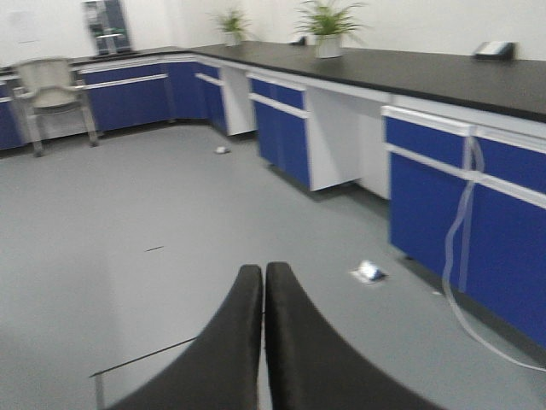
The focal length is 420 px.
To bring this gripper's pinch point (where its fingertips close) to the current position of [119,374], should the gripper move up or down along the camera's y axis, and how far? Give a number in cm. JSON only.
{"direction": "down", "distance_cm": 57.7}

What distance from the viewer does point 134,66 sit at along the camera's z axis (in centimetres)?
402.2

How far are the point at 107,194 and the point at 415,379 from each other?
7.317 ft

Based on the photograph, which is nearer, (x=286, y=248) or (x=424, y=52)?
(x=286, y=248)

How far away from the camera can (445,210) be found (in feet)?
4.709

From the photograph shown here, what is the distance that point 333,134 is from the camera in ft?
7.461

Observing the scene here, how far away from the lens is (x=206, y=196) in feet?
8.554

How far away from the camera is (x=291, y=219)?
2.224m

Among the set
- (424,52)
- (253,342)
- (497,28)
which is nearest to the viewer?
(253,342)

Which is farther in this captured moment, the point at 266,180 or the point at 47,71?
the point at 47,71

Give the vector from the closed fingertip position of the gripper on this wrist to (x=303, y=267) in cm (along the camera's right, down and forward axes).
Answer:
(16.7, 32.5, 169.3)

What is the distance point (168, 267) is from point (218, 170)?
122.0 centimetres

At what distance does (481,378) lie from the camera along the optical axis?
4.039ft

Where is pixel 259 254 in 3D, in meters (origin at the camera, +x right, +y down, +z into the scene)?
(-0.023, 0.320, 1.939)

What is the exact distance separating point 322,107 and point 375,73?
0.420 meters

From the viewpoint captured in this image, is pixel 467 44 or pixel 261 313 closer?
pixel 261 313

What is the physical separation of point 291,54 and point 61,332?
209.0 cm

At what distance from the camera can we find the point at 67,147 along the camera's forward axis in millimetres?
3981

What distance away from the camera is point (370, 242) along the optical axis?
6.417ft

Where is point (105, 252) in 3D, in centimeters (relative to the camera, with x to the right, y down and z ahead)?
(-79.5, 33.2, 210.0)

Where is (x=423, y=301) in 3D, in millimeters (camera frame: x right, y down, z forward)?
(587, 426, 1561)

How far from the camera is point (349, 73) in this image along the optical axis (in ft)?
6.167

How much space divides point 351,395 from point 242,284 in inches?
1.81

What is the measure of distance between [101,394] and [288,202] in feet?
4.629

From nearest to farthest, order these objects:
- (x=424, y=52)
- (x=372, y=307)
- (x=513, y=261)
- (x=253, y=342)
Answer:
(x=253, y=342) → (x=513, y=261) → (x=372, y=307) → (x=424, y=52)

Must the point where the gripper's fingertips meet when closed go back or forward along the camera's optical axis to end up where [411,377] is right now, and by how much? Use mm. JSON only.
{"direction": "forward", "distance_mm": 1133}

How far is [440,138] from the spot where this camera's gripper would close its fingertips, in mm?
1363
